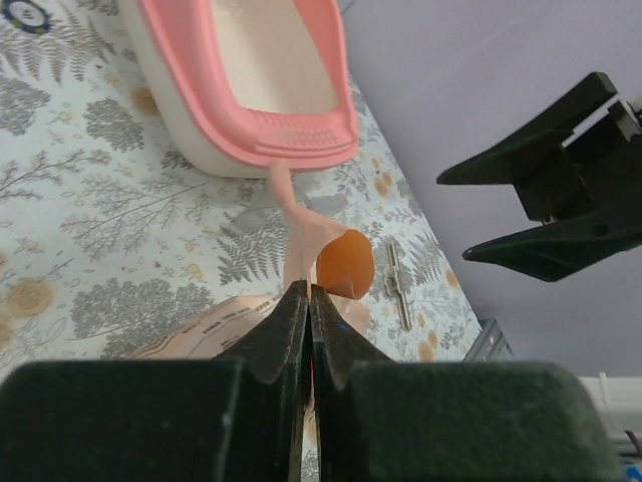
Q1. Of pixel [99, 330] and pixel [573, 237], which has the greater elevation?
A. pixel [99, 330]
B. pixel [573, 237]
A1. B

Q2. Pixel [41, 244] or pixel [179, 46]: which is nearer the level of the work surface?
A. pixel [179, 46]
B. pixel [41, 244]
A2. B

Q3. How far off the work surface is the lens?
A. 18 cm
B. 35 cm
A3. B

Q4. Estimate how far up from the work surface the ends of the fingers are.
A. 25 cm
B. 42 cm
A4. A

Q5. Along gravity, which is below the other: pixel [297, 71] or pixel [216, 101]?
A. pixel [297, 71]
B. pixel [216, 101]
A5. A

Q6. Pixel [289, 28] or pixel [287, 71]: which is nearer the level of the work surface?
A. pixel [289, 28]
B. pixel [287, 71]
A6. B

